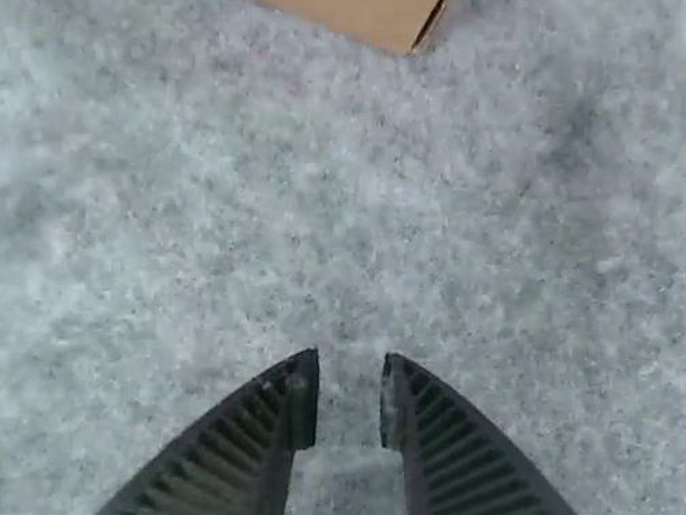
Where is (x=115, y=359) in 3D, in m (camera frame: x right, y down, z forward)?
(-0.049, 0.022, 0.138)

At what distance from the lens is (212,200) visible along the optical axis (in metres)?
0.144

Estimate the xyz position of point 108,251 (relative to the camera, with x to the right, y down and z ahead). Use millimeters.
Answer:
(-51, -1, 141)

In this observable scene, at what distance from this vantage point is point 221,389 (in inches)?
5.50

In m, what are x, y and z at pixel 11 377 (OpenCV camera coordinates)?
(-0.070, 0.025, 0.135)

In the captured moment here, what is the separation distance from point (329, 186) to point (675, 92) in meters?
0.095

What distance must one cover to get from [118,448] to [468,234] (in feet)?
0.304

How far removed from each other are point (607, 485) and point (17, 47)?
17.1 centimetres

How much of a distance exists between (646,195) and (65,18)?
14.6 cm

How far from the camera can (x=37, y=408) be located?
13.5cm

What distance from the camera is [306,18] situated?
15.0 cm

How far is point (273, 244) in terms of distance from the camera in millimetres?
145

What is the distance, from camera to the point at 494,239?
15.0 cm

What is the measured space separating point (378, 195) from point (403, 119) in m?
0.020

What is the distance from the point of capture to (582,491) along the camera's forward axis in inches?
5.74

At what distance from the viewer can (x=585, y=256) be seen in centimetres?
15.2

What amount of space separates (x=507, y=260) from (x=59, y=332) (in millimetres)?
103

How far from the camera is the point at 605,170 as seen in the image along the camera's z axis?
155 millimetres
